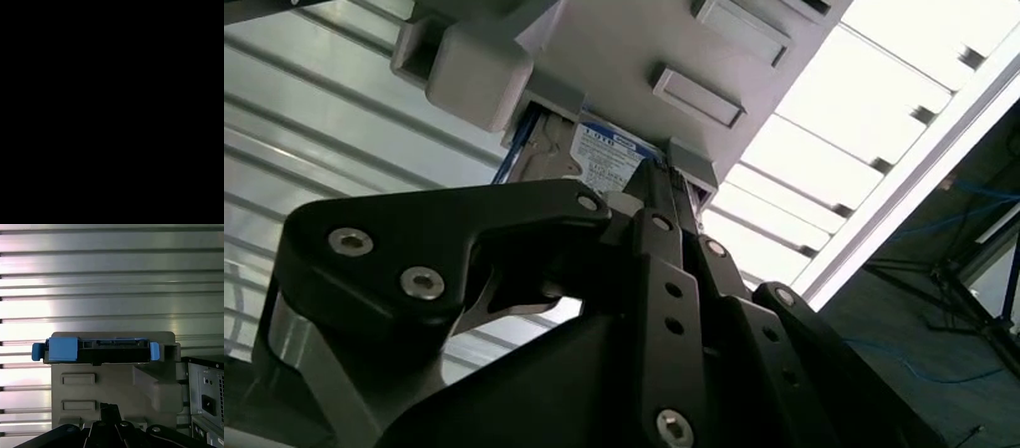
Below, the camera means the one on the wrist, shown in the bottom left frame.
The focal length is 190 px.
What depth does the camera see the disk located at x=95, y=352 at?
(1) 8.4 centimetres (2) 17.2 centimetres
(2) 17.2 centimetres

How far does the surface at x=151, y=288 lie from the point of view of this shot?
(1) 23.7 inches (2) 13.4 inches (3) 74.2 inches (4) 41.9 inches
(2) 13.4 inches

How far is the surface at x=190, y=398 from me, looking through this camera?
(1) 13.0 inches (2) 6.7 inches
(1) 13.0 inches

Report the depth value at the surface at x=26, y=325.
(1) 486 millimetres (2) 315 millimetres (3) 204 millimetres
(2) 315 millimetres

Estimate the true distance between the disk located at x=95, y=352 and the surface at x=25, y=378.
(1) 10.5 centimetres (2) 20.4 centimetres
(2) 20.4 centimetres

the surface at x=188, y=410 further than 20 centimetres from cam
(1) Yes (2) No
(1) Yes

